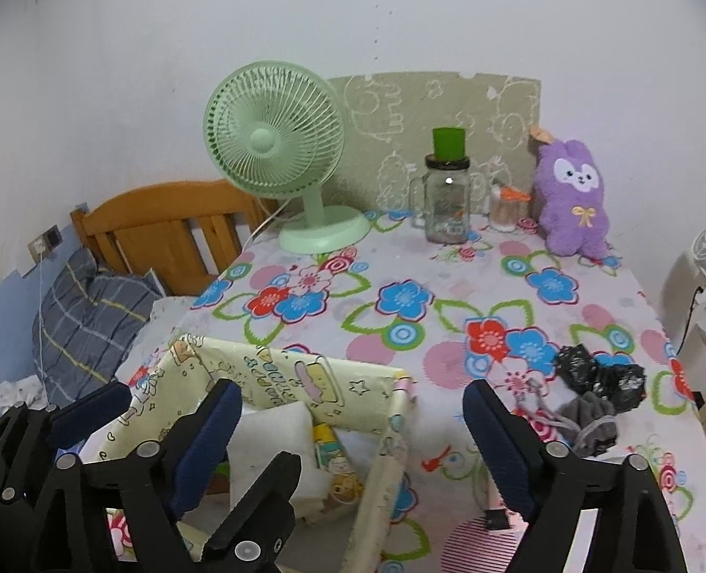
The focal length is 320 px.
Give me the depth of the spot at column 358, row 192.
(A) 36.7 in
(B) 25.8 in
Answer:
B
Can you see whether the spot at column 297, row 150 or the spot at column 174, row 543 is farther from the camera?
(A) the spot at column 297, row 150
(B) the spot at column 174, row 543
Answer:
A
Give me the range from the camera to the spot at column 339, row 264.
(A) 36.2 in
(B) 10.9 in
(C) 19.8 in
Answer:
C
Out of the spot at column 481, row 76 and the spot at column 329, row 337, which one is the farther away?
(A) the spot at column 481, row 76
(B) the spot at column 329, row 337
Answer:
A
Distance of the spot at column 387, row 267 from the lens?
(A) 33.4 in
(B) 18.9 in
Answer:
B
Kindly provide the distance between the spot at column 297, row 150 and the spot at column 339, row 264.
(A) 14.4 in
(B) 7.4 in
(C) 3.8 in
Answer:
B
